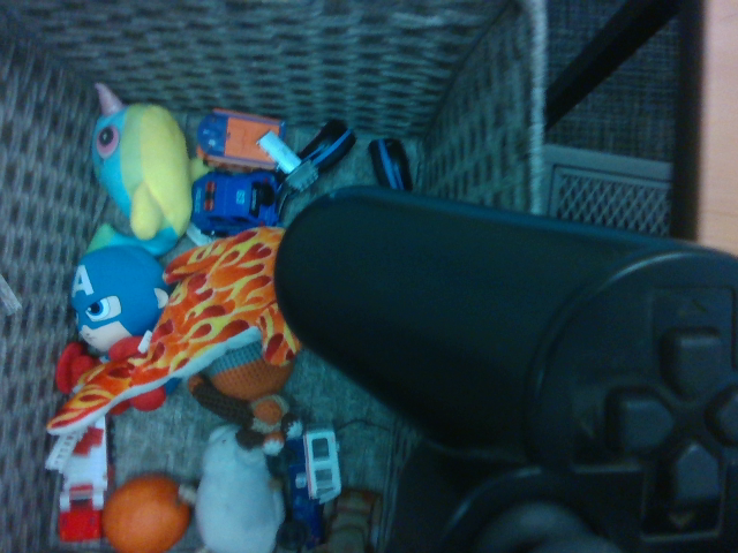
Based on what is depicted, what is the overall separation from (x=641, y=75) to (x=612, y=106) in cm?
9.8

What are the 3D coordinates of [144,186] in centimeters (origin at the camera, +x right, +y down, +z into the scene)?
(-18.3, -6.8, 57.1)

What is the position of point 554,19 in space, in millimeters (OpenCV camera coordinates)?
(415, -569, 1595)

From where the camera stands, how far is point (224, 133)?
1.993ft

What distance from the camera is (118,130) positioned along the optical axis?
575 mm

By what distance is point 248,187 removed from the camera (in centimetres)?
60.1

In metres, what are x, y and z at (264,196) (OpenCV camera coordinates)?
(-0.092, -0.064, 0.605)

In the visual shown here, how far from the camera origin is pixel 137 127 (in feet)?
1.88

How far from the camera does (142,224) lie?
57.6 centimetres

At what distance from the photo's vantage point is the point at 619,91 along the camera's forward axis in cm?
157.9

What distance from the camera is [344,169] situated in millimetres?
638

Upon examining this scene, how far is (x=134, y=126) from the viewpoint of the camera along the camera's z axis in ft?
1.88

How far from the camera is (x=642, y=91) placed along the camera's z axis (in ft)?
5.19
